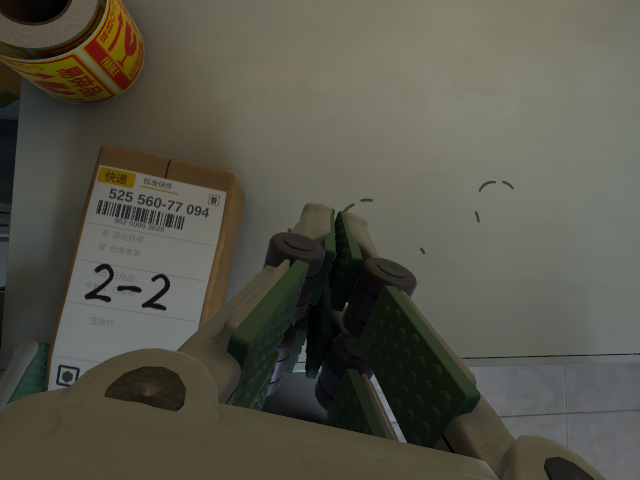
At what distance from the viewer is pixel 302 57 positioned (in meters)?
0.255

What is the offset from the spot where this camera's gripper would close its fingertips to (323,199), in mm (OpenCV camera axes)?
(3, -48, 123)

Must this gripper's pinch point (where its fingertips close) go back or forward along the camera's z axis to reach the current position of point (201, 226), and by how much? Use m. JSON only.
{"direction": "forward", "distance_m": 0.054}

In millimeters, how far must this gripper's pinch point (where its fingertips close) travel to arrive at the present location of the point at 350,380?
47

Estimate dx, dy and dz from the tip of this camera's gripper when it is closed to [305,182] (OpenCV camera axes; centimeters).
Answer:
(-1.1, -6.1, 12.1)

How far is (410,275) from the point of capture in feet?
0.294

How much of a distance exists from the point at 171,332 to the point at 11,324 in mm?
136

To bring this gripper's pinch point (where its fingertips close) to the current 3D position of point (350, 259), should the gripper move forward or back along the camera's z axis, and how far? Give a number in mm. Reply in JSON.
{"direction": "back", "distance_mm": 35}

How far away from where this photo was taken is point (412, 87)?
26.7 cm

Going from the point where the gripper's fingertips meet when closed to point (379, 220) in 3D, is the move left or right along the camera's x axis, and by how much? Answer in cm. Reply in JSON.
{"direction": "right", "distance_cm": 4.9}

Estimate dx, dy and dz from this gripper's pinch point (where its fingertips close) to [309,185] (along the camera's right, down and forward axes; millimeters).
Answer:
(-8, -59, 122)

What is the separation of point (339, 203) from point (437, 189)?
0.282 ft

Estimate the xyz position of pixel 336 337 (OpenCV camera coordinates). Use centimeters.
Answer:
(0.5, 3.2, 10.3)

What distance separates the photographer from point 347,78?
0.851ft

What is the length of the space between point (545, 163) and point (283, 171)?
0.234 m

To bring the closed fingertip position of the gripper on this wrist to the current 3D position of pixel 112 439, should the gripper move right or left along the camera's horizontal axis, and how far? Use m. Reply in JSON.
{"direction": "left", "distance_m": 0.019}

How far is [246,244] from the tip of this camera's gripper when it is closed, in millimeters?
126

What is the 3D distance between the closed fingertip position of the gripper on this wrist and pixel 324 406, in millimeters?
48

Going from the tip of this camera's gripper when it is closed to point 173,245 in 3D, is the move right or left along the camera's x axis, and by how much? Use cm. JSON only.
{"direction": "left", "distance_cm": 8.4}

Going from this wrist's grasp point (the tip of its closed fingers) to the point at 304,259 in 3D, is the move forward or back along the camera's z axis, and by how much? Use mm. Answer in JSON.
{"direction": "back", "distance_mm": 48}
